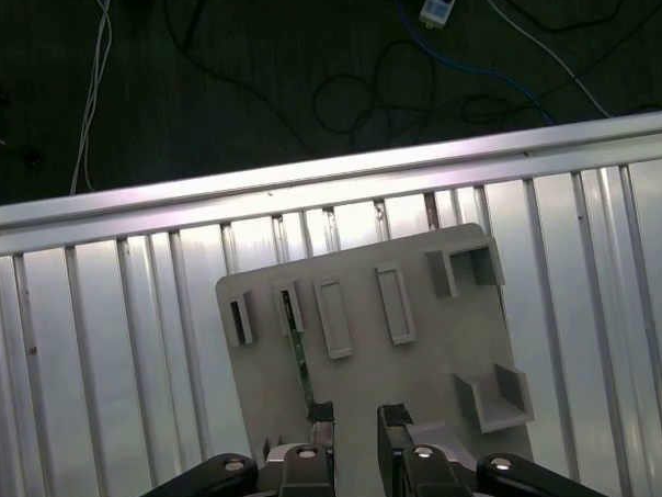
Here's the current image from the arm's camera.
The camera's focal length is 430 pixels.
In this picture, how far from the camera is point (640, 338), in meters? ~0.337m
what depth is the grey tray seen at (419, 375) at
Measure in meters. ~0.322m
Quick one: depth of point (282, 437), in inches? ~12.5in
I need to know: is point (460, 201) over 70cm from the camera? no
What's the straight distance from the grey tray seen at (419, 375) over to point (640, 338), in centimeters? ~18.1cm
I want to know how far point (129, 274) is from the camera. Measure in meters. ~0.330m
